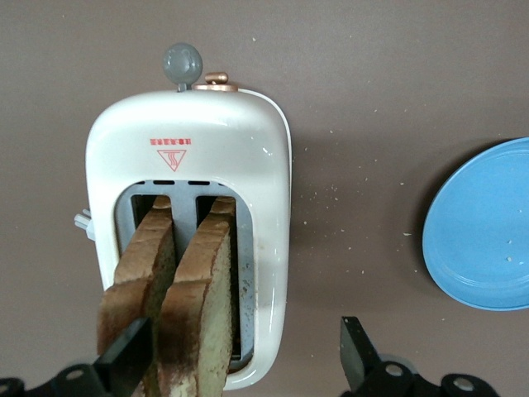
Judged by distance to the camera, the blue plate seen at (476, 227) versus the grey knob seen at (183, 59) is farther.
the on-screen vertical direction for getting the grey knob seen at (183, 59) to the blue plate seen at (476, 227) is down
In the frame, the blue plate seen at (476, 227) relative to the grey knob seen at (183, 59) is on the right.
